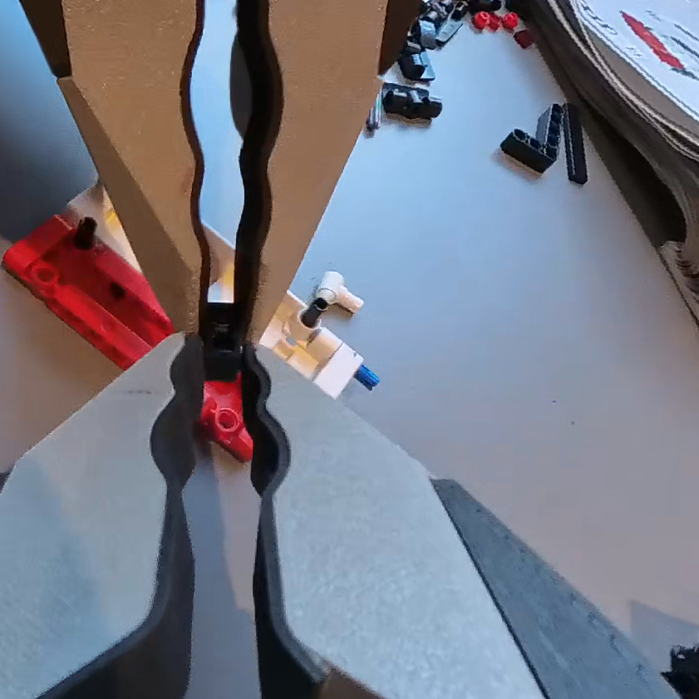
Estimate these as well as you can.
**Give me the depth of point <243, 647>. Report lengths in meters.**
It's about 0.160m away.

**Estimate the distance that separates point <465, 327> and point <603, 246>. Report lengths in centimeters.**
Around 9.7cm, point to point.

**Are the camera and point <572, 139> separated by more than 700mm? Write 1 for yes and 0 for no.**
0

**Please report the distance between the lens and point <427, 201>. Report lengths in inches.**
Close to 10.9in.

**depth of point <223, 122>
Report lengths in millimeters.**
246mm from the camera.

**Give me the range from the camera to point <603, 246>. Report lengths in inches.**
Maybe 12.5in.

